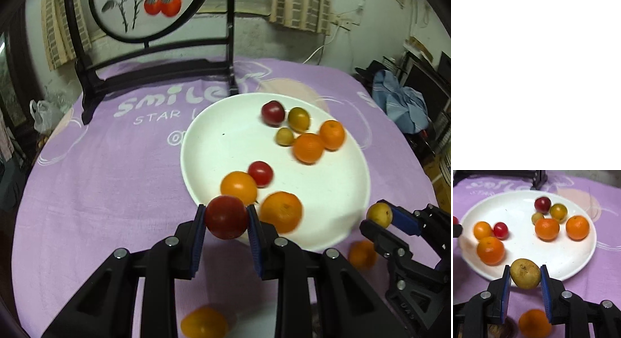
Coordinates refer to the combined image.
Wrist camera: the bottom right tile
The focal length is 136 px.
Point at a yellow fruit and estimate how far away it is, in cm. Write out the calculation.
Pixel: (525, 273)
Edges: (525, 258), (525, 289)
Size in the image = 289 - 258 = 31 px
Actual size ≈ 2.5 cm
Distance = focal length · actual size / size in the image = 136 · 2.5 / 31 = 11.0 cm
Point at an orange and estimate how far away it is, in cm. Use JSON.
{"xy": [535, 323], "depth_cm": 12.3}
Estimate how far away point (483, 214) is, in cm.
29.4
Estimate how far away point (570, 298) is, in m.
0.069
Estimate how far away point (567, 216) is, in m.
0.289
